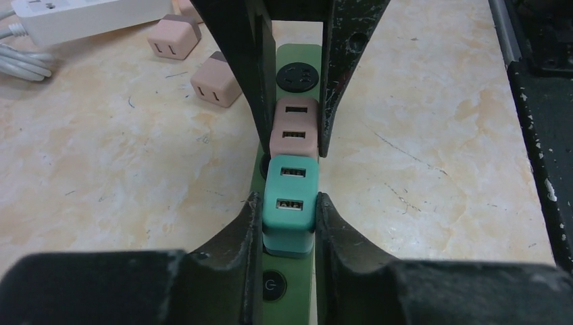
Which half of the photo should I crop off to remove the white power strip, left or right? Left.
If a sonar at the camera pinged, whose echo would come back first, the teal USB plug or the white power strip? The teal USB plug.
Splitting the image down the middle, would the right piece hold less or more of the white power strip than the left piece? Less.
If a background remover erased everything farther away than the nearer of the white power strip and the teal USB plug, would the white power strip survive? No.
